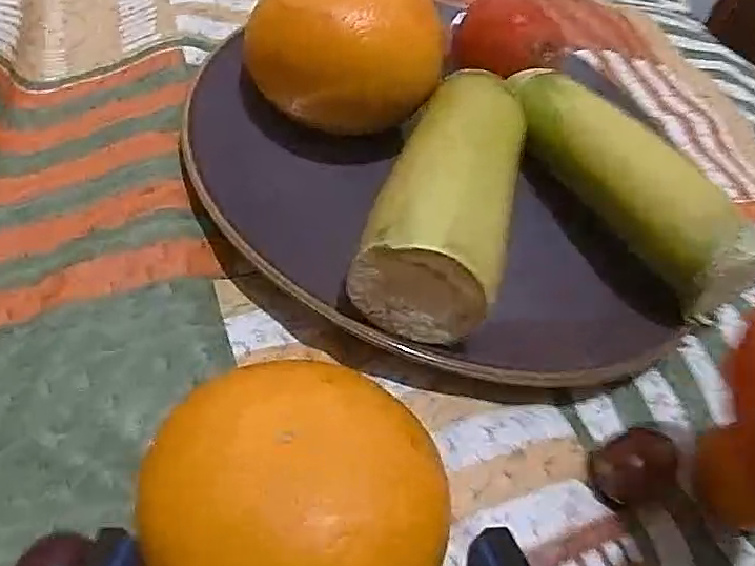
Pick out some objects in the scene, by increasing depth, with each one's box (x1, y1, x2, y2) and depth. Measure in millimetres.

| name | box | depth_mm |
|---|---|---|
| dark red grape | [589, 427, 679, 508] | 151 |
| purple plate | [182, 32, 683, 388] | 187 |

